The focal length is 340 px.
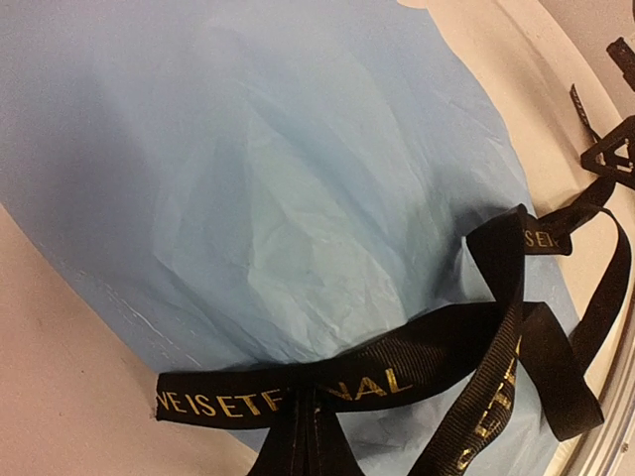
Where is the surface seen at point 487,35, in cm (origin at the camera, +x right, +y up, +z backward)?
(17.2, 19.0, -25.7)

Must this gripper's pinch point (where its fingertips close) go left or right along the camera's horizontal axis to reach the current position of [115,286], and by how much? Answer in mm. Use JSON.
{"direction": "left", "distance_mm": 87}

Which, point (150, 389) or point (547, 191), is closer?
point (150, 389)

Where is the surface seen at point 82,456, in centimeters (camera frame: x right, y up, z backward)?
(-10.2, -10.1, -10.5)

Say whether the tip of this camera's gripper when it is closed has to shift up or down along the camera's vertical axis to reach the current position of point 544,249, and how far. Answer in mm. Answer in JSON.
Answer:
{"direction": "up", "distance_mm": 41}

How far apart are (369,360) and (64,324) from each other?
0.416ft

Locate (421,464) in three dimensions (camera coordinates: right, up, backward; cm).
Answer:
(3.0, -6.3, -7.3)

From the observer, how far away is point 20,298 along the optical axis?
4.42 inches

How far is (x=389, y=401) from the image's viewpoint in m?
0.099

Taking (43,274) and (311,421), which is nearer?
(311,421)

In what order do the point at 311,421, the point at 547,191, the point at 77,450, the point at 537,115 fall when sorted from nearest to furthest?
the point at 311,421, the point at 77,450, the point at 547,191, the point at 537,115

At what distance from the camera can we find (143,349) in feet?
0.416

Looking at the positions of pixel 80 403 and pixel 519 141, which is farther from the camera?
pixel 519 141

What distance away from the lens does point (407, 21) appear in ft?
0.729

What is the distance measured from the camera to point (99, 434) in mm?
110

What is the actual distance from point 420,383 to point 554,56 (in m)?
0.431

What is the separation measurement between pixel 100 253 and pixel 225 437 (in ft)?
0.328

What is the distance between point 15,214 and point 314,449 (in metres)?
0.169

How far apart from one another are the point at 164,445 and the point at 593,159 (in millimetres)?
398

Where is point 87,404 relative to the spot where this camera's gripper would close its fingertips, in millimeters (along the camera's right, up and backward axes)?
(-97, -23, -19)

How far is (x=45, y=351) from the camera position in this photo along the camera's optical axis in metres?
0.111

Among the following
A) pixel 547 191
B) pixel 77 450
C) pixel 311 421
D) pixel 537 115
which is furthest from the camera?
pixel 537 115

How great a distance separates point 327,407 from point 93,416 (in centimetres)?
10.9

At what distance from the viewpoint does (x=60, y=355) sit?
113 mm

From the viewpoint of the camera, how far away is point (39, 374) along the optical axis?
108mm

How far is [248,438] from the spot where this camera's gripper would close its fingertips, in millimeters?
58

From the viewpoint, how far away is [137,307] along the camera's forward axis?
0.430 ft
